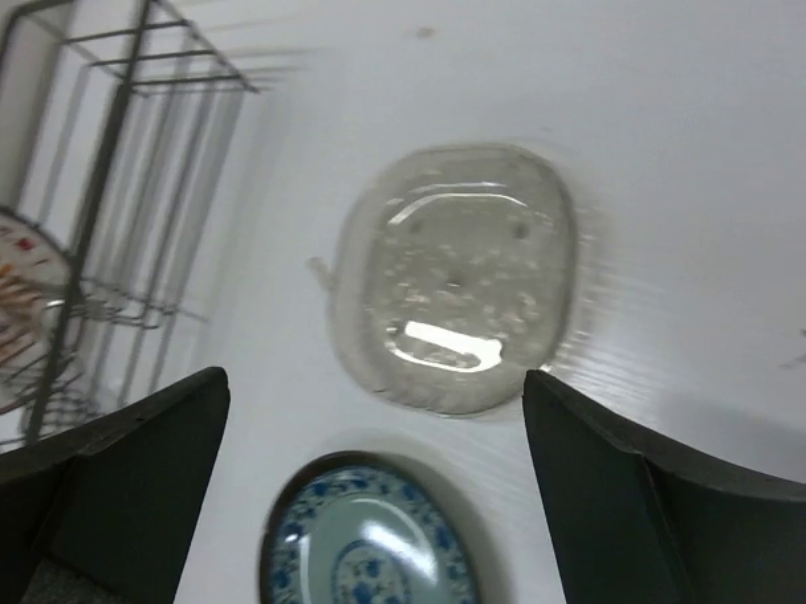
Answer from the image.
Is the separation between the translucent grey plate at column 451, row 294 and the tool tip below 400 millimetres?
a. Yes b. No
a.
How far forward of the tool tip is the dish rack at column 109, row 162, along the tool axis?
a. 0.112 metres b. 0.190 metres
b.
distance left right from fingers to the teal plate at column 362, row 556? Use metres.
0.012 metres to the left
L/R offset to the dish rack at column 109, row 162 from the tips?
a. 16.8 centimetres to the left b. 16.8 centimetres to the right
a.
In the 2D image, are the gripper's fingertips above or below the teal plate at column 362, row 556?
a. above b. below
a.
